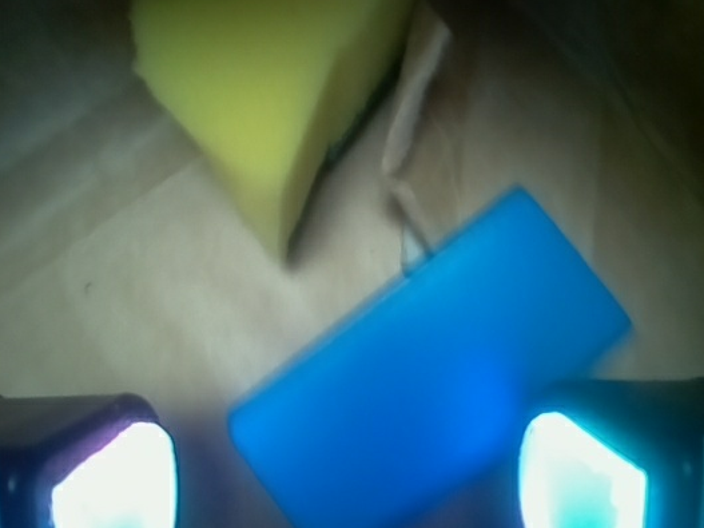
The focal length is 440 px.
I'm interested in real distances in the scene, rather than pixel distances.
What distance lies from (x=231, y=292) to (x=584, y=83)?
0.091 metres

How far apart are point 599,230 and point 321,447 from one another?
0.240 feet

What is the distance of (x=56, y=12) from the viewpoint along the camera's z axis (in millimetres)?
100

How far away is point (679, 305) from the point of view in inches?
3.65

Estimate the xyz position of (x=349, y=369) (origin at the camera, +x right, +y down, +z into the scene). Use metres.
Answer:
(0.000, 0.020, 0.085)

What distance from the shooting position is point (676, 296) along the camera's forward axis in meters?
0.093

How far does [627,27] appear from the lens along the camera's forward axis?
0.324 ft

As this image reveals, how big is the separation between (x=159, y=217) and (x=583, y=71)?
0.101 m

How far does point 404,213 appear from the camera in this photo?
9.6 cm

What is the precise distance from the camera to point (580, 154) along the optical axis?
9.7cm

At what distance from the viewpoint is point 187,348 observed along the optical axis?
0.300 feet

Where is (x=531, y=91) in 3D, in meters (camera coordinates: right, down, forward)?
(0.040, -0.039, 0.099)

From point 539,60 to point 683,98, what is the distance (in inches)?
1.34

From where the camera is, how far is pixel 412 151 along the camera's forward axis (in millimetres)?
96

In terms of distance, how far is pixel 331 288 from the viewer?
0.094 m

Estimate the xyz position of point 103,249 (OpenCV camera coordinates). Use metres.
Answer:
(-0.055, -0.003, 0.094)

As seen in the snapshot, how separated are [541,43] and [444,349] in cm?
7.3

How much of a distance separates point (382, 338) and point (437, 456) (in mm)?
25
